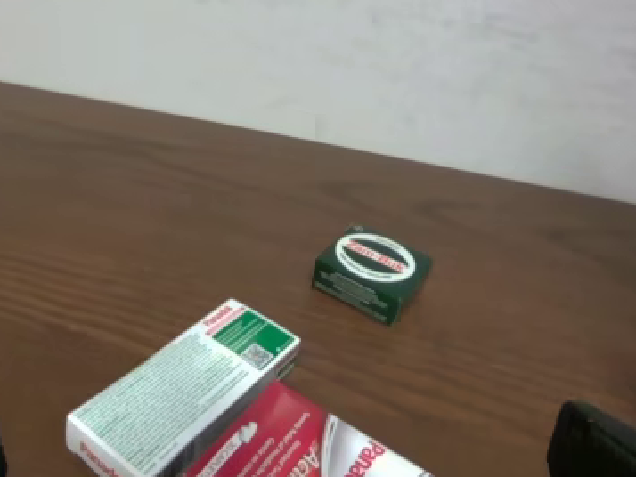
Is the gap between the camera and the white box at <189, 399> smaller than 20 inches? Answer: Yes
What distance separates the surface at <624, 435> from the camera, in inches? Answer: Approx. 3.2 inches
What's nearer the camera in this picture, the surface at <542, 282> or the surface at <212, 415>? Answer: The surface at <212, 415>
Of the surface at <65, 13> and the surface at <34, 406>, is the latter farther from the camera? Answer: No
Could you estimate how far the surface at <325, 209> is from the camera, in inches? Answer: Approx. 19.8 inches
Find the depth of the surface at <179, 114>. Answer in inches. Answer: Approx. 24.5 inches
